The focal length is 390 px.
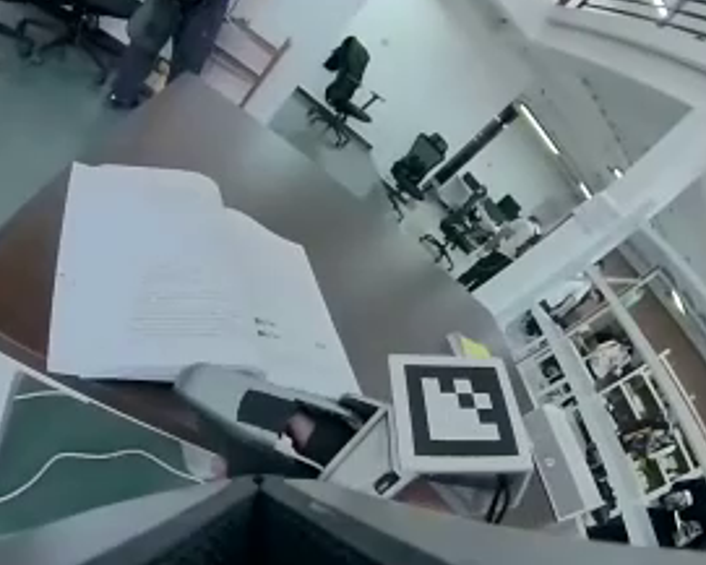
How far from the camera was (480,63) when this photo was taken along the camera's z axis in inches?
198.30

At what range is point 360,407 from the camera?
20.2 centimetres

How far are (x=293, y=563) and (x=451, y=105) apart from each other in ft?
19.593

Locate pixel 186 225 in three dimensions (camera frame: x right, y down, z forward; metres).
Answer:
(-0.174, -0.062, 0.386)

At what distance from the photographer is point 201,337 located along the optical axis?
12.25 inches

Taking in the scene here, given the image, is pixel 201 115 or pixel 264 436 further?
pixel 201 115

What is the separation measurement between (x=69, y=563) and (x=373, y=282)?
28.28 inches

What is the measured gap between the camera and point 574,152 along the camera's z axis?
17.493 feet

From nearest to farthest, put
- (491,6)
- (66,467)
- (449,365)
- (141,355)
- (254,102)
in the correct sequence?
(449,365)
(141,355)
(66,467)
(254,102)
(491,6)

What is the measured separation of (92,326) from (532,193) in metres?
6.440

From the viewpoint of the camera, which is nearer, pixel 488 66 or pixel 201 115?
pixel 201 115

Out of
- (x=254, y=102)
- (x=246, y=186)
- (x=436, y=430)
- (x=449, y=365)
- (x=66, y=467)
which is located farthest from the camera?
(x=254, y=102)

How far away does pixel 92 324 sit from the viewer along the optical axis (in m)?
0.263

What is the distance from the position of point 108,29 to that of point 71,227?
2716 mm

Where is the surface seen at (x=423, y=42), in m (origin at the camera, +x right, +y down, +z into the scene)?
(1.018, -3.064, 4.761)

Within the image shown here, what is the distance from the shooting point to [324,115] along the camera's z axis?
15.894ft

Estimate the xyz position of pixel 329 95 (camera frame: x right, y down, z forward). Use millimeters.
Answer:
(-217, -2316, 4637)

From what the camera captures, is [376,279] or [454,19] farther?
[454,19]

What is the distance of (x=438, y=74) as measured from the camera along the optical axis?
5.045m

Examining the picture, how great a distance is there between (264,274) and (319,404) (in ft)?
1.006

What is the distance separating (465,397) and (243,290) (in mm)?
263

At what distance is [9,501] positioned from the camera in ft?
1.938

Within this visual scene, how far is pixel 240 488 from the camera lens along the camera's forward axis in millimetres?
94
